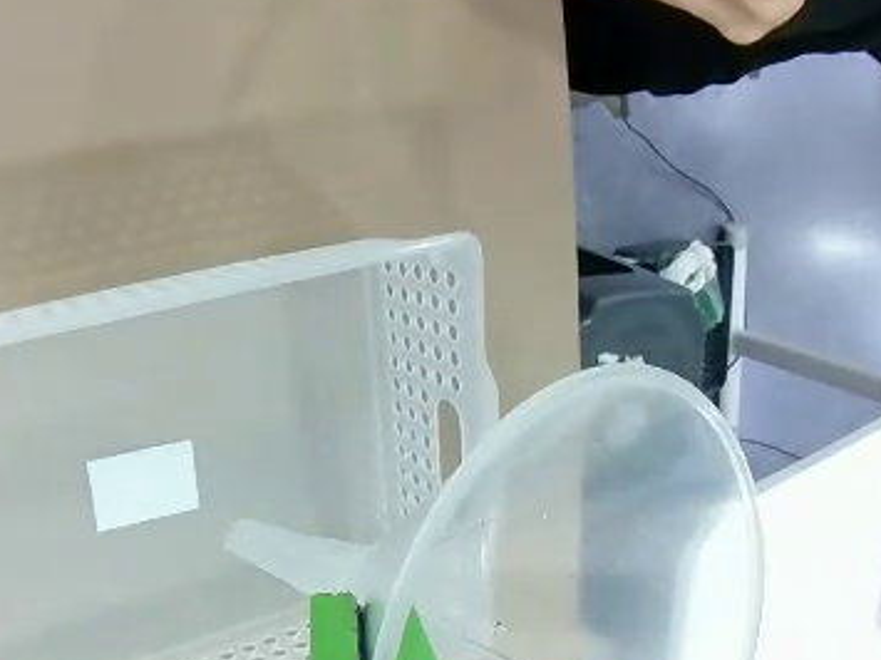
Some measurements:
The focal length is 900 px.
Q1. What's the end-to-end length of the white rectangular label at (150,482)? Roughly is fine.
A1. 5 cm

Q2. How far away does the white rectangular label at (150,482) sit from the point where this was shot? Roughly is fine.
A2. 41 cm

